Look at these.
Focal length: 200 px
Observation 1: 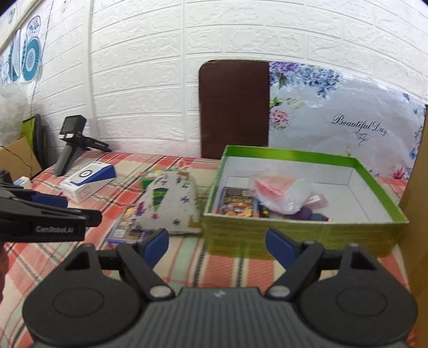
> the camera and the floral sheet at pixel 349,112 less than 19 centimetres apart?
Nope
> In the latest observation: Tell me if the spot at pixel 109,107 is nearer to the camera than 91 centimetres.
Yep
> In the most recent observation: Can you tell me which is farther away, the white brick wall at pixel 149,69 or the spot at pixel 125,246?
The white brick wall at pixel 149,69
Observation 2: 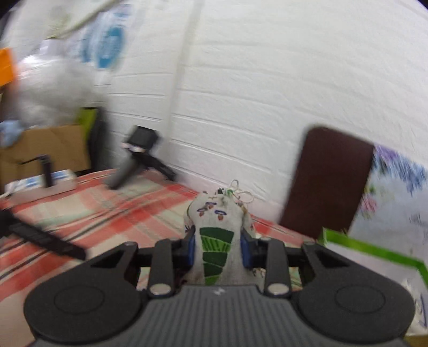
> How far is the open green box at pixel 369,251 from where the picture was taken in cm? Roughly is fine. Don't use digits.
Twenty-eight centimetres
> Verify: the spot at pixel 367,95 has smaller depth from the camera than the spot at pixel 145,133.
Yep
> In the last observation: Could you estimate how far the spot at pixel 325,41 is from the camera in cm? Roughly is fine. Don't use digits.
Thirty-three centimetres
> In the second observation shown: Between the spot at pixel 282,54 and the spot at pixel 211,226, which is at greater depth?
The spot at pixel 282,54
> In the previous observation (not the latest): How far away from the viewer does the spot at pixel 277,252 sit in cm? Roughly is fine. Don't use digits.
Eleven centimetres
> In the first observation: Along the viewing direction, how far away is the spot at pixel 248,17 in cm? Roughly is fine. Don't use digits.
Thirty-six centimetres
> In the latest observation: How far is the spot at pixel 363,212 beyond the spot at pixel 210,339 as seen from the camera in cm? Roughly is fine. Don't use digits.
Thirty-one centimetres
